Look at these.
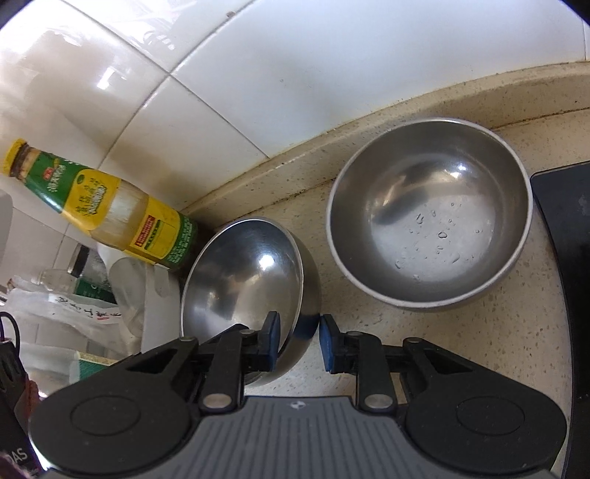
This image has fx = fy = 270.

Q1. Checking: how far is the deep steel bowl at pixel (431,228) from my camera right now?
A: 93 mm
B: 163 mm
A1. B

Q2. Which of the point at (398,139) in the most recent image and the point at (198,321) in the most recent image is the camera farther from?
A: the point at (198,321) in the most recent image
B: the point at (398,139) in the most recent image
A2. A

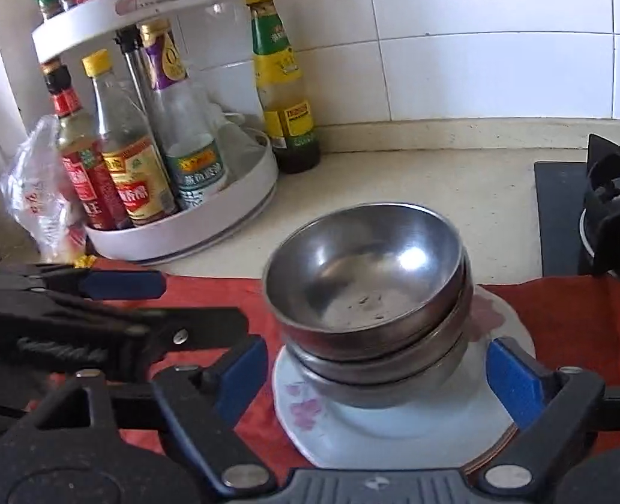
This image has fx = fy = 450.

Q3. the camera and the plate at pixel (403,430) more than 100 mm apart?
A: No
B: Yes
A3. B

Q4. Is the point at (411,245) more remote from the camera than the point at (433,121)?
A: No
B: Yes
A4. A

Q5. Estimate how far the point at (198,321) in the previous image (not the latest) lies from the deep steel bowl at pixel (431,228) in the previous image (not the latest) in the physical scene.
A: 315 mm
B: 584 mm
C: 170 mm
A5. C

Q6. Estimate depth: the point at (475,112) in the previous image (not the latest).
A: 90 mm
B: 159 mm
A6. B

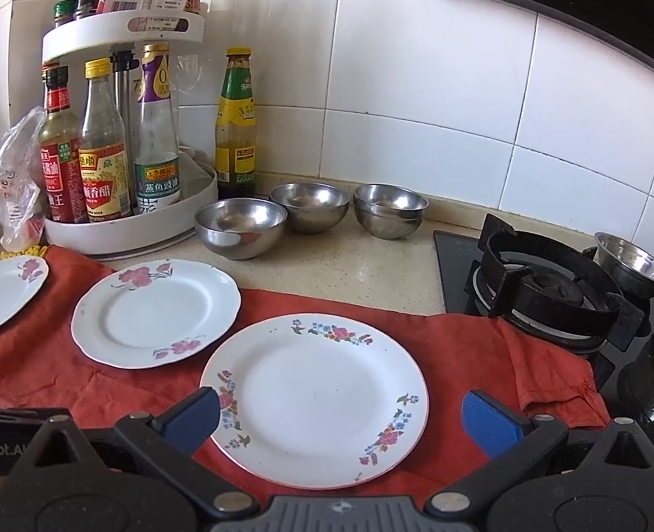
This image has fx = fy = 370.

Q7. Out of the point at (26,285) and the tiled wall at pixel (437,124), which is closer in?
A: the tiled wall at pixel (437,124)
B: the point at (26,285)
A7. B

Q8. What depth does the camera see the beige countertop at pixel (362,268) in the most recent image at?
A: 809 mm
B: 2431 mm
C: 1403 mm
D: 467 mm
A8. D

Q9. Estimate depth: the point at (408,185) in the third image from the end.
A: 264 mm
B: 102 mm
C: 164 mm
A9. C

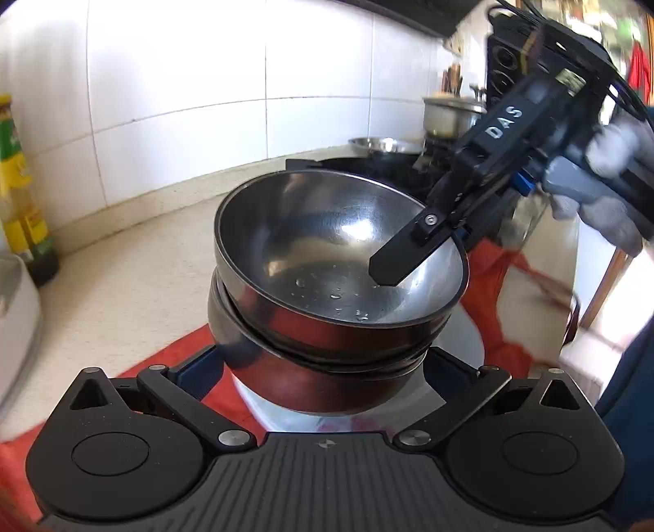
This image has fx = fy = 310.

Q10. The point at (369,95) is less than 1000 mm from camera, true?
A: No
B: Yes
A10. B

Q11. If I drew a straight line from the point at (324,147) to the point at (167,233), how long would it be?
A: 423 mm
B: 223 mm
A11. A

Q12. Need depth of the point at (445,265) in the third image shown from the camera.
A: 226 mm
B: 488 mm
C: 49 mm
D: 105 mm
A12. B

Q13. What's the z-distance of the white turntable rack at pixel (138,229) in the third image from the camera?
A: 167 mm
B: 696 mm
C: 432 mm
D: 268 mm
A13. C

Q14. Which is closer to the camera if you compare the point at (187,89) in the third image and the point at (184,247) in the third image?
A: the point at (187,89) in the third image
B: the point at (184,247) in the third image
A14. B

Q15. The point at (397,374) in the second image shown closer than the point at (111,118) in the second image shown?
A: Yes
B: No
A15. A

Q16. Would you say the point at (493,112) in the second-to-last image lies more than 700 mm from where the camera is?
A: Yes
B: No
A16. B

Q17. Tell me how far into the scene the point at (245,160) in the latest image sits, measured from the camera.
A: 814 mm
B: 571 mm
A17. B

